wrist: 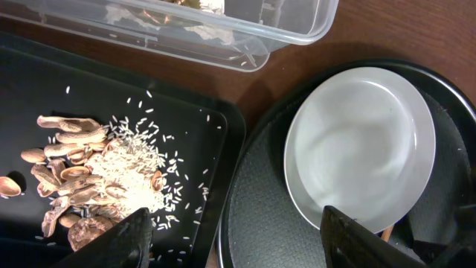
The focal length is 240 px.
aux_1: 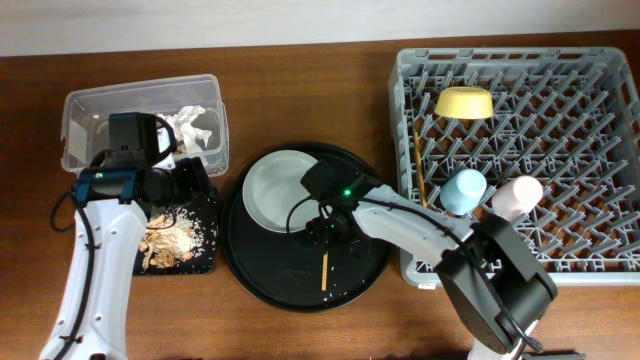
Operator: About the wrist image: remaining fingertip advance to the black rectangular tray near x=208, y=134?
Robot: 5.9 inches.
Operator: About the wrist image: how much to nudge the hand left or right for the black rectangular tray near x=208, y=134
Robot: 1.2 inches to the left.
